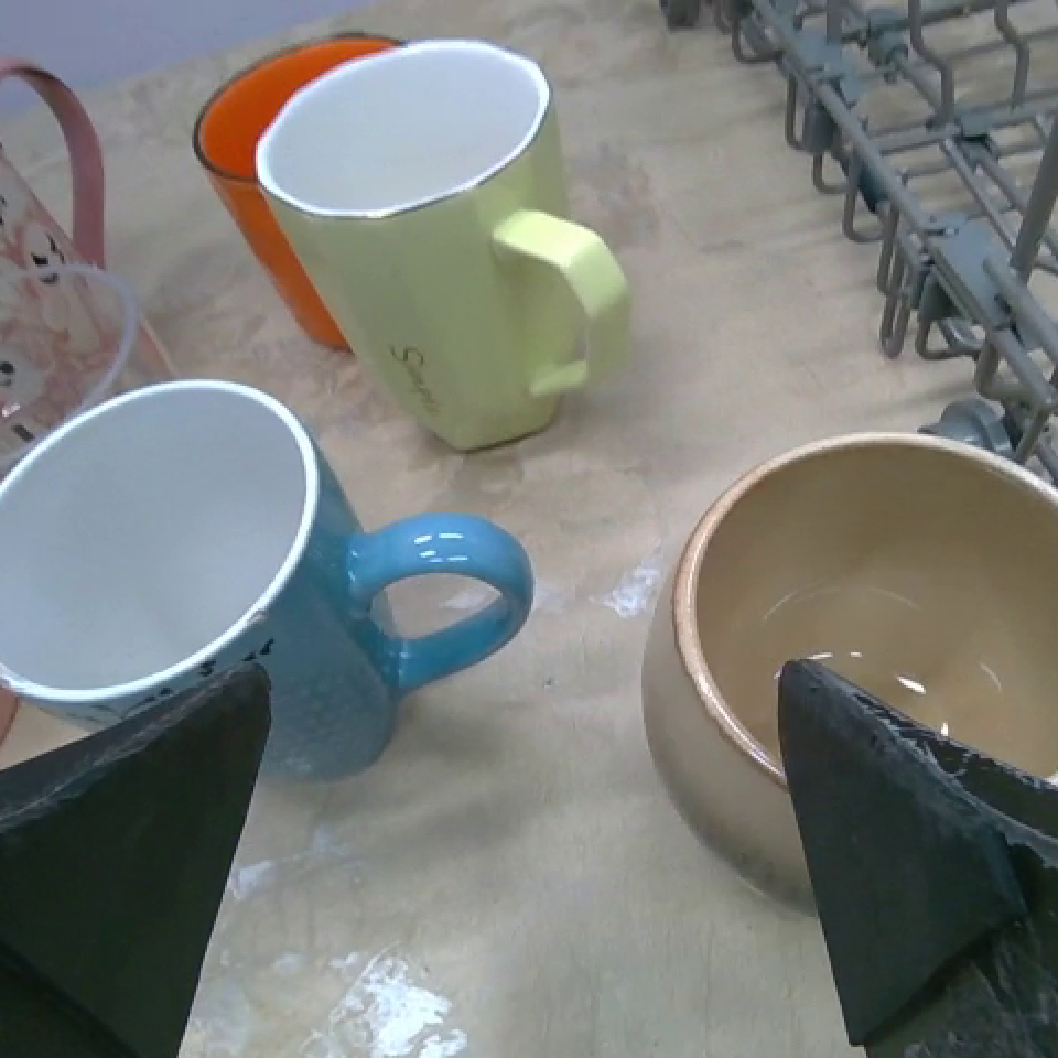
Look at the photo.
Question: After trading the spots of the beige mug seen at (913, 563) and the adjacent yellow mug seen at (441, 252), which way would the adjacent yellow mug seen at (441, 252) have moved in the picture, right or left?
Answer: right

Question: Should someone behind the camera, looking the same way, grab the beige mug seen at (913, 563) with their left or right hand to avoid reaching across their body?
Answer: right

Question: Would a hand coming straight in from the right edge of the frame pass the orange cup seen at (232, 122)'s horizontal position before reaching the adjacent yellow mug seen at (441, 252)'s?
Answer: no

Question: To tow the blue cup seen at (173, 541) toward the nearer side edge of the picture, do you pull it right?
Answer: no

